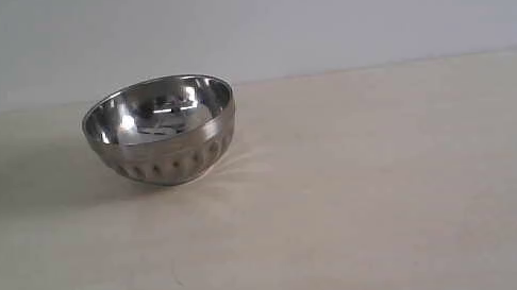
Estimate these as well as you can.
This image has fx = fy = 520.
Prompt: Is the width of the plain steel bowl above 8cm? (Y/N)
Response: Y

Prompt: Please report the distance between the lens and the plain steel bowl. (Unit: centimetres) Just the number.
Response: 42.3

